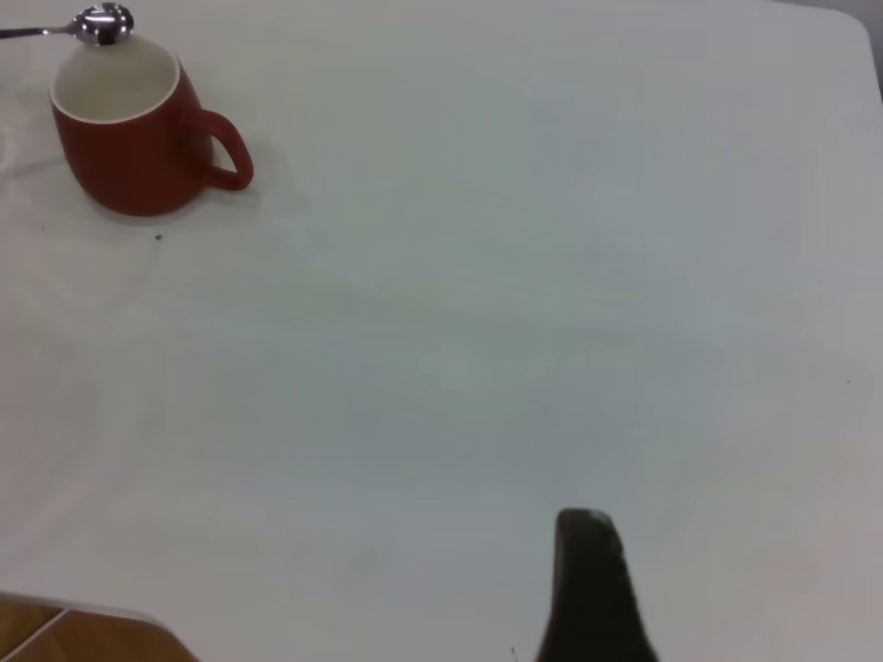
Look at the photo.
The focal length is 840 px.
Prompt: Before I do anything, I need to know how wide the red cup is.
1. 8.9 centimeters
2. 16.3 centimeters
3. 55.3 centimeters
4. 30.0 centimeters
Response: 1. 8.9 centimeters

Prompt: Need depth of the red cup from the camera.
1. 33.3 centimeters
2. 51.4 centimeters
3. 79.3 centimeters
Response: 2. 51.4 centimeters

